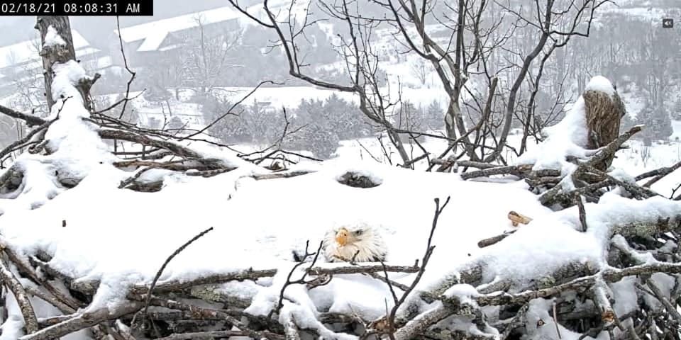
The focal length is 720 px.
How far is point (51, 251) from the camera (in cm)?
222.7
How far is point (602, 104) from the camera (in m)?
2.59
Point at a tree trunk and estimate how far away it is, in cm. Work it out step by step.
Pixel: (54, 49)
Edges: (50, 110), (57, 16)
Size in the image = sqrt((57 - 50)^2 + (110 - 16)^2) = 94 px
Physical size: about 46.8 cm
Depth = focal length * physical size / size in the image = 720 * 46.8 / 94 = 358.5 cm
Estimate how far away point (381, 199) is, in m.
2.50
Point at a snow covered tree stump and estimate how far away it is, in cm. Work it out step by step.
Pixel: (603, 119)
Edges: (602, 169), (603, 86)
Size in the image = sqrt((603 - 602)^2 + (169 - 86)^2) = 83 px
Physical size: about 30.5 cm
Depth = focal length * physical size / size in the image = 720 * 30.5 / 83 = 264.6 cm
